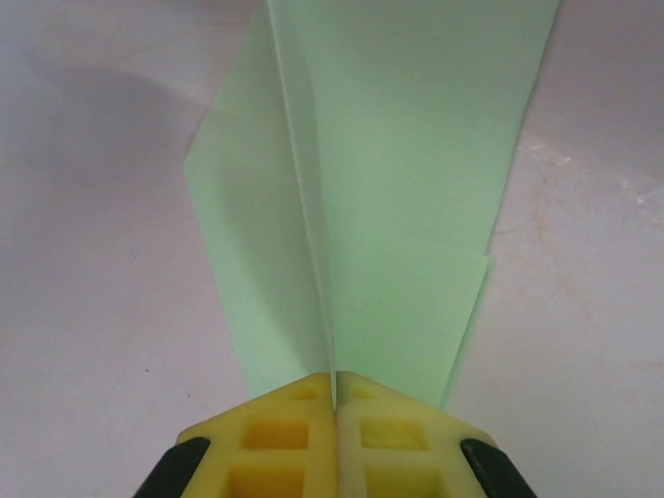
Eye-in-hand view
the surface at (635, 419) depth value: 3.1 inches
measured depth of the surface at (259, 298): 4.4 inches
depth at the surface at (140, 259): 5.2 inches
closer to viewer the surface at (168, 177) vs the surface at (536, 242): the surface at (536, 242)
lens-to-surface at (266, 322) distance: 4.3 inches
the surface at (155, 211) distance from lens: 5.3 inches
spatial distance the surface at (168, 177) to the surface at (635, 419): 5.5 inches
